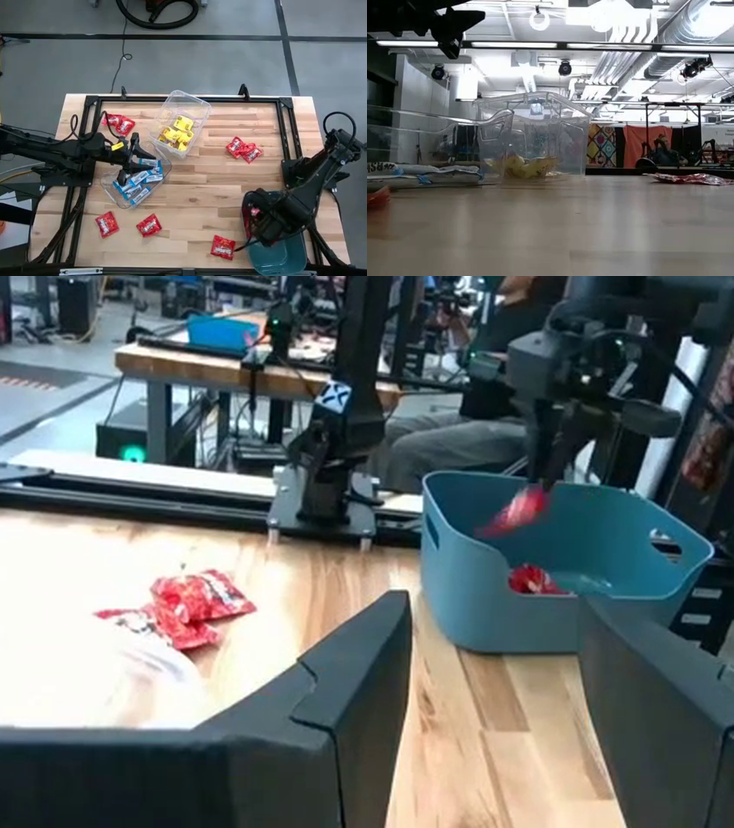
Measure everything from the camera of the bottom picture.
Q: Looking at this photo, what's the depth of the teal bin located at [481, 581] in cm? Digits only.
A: 48.7
